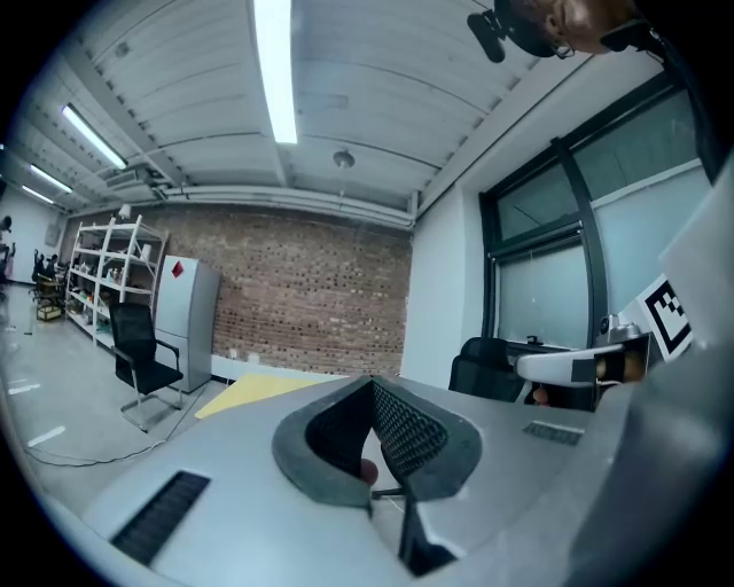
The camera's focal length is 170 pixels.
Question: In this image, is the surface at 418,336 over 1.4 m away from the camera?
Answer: yes

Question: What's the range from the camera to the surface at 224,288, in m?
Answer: ~1.83 m

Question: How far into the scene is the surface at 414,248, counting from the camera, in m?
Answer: ~2.41 m

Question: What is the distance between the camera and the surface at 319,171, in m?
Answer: ~1.84 m

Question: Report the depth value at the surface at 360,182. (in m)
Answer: ~2.02 m

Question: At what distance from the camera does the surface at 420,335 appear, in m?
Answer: ~1.93 m

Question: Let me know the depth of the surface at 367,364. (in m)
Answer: ~2.18 m

